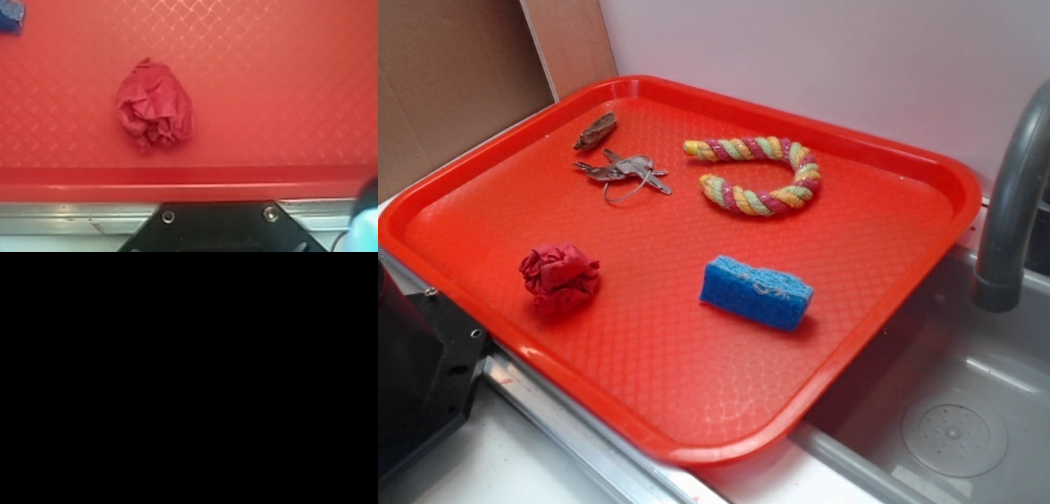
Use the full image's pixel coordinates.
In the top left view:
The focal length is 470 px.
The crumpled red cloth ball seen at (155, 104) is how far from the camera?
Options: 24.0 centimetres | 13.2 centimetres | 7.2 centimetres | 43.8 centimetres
24.0 centimetres
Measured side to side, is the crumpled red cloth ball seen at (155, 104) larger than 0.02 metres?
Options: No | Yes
Yes
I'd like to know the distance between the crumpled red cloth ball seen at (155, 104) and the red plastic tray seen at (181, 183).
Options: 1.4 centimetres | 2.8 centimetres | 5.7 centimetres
5.7 centimetres
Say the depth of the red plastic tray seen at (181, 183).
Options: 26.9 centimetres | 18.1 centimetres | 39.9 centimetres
26.9 centimetres
